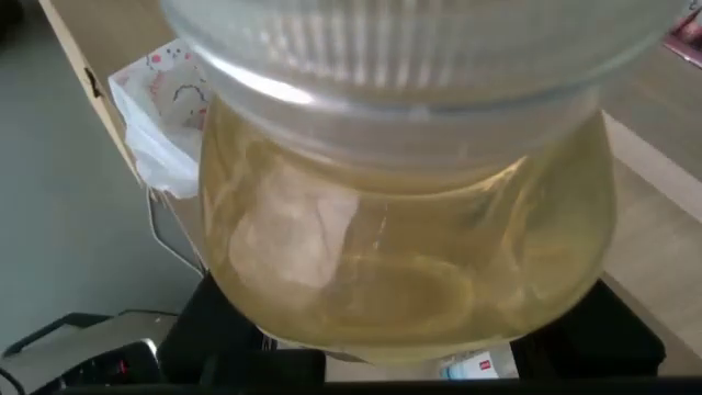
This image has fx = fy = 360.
Say which is nearer to the lens: the spot at (678, 349) or the spot at (69, 271).
Answer: The spot at (678, 349).
Say which is nearer to the lens: the spot at (83, 284) or the spot at (648, 311).
Answer: The spot at (648, 311).
Say which is nearer to the lens: the spot at (144, 243) or the spot at (30, 78).
Answer: The spot at (144, 243).
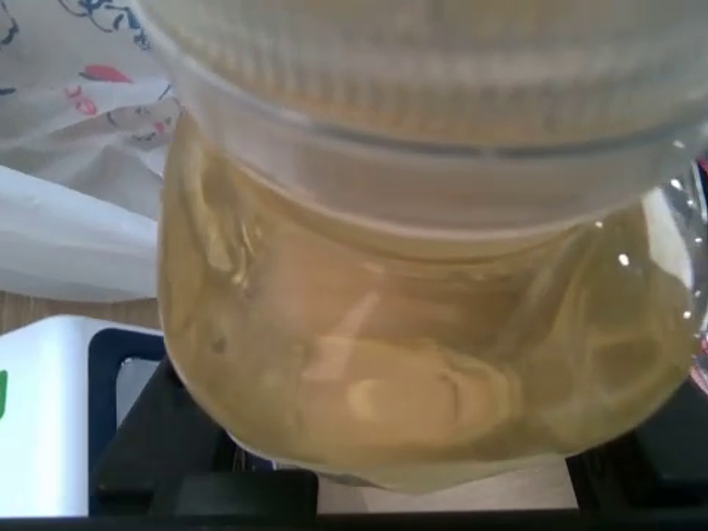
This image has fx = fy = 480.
Say which is nearer to the lens: the spot at (28, 500) or the spot at (140, 140).
Answer: The spot at (28, 500).
Say which is nearer to the lens: the spot at (19, 381) or the spot at (33, 292).
Answer: The spot at (19, 381).
Say which is nearer to the lens: the spot at (14, 381) or the spot at (15, 292).
Answer: The spot at (14, 381).
